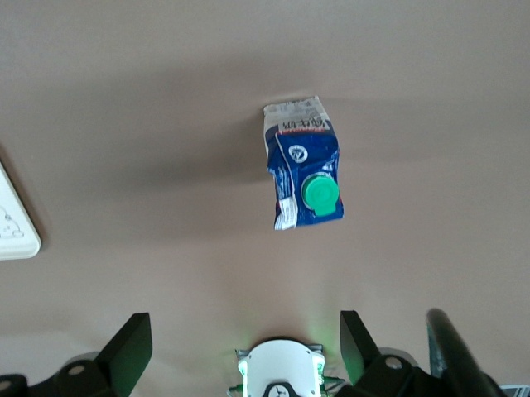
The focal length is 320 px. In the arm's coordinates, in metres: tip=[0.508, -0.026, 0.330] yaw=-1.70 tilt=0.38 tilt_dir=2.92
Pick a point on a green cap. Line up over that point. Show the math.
Green cap: pixel (319, 189)
Where the gripper would land: (264, 130)
Gap right in the picture ≈ 0.054 m
Gap up in the picture ≈ 0.004 m
Picture right, in the arm's axes = (cos(yaw), sin(yaw)) = (cos(-1.70), sin(-1.70)) = (-0.129, -0.992)
Picture up, in the arm's axes = (-sin(yaw), cos(yaw)) = (0.992, -0.129)
Move = gap right × picture right + gap up × picture up = 0.054 × (-0.129, -0.992) + 0.004 × (0.992, -0.129) = (-0.003, -0.054) m
New position = tip + move = (0.508, -0.026) + (-0.003, -0.054) = (0.505, -0.080) m
Distance to move = √((-0.003)² + (-0.054)²) = 0.054 m
Lined up before moving (within 0.02 m)? 0.054 ≥ 0.02, so no
